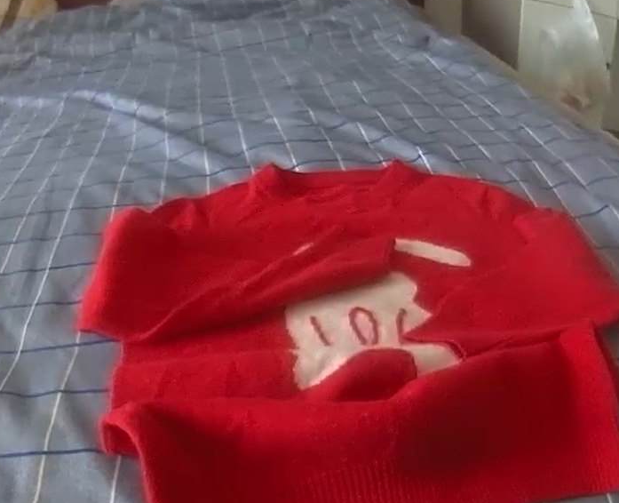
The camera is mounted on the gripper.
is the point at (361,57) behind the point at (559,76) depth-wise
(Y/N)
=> N.
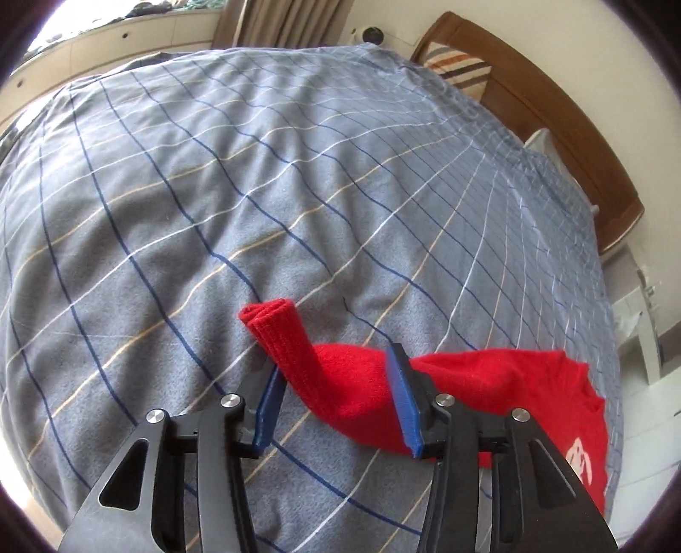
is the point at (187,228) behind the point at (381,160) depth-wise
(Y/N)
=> N.
